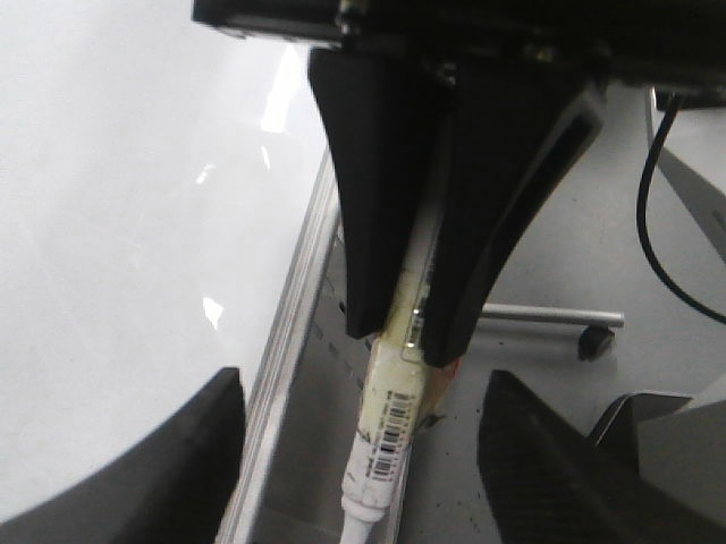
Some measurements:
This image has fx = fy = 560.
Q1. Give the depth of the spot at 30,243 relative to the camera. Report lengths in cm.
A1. about 24 cm

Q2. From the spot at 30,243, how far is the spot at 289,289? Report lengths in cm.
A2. about 12 cm

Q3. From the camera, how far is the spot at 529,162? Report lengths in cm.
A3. about 11 cm

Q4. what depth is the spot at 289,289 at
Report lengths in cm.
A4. about 29 cm

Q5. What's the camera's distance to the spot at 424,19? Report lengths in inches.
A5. about 4 in

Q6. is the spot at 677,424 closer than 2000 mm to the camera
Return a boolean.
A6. true

